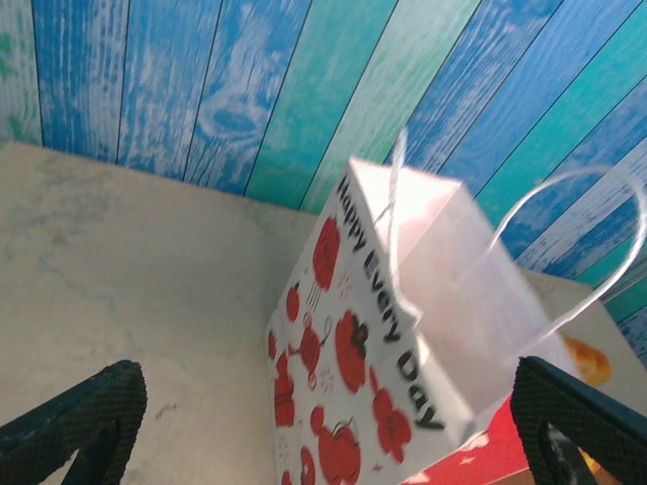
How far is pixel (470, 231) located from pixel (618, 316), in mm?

about 790 mm

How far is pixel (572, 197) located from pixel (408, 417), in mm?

about 667 mm

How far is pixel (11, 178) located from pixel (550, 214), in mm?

about 849 mm

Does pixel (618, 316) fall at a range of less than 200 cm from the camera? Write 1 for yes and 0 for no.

1

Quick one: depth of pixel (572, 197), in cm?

about 71.1 cm

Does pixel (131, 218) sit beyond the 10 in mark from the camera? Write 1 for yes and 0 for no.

1

